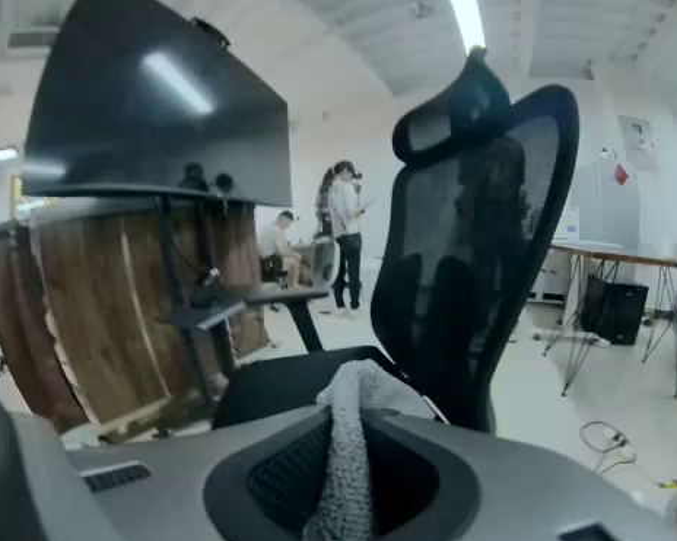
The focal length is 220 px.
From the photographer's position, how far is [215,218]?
0.936m

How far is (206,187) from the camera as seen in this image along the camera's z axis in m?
0.688

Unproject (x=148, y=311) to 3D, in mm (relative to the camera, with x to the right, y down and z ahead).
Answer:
(-776, 141, 733)

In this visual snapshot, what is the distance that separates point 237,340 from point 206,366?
20.3 centimetres

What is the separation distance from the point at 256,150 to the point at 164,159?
474 millimetres

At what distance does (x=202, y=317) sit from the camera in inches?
23.70

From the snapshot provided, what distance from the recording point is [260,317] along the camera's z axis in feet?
3.905

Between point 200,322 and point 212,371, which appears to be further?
point 212,371

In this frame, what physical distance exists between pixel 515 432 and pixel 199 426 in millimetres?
1549

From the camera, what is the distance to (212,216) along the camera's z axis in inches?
36.29

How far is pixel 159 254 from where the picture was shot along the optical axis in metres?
0.768

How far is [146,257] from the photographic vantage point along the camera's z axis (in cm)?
72.8

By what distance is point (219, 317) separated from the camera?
0.614m

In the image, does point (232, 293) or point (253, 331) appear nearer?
point (232, 293)

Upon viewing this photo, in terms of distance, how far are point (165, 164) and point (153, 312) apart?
1.924 feet

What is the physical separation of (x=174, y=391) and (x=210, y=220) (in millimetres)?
788

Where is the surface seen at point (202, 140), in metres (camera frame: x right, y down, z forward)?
(-0.455, -0.447, 0.642)

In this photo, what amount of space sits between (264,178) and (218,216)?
0.277 metres

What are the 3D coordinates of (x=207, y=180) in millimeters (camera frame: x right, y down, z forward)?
(-446, -320, 690)

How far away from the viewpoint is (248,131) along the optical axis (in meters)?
0.858

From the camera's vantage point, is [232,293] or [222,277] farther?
[222,277]
